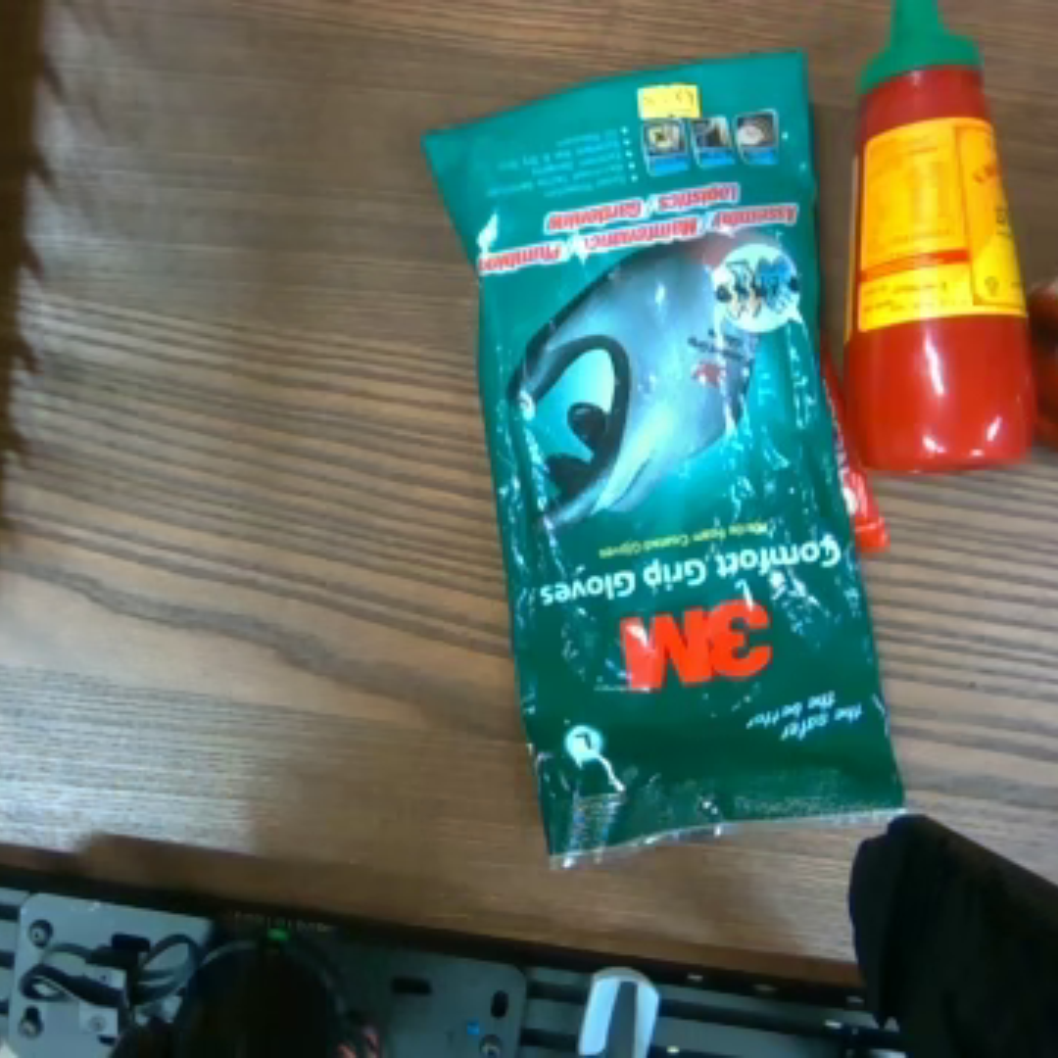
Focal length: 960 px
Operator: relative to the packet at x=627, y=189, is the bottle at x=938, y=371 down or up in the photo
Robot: Down
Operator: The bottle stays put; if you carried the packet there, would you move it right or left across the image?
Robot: Right
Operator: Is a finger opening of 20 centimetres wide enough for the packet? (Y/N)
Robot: Y
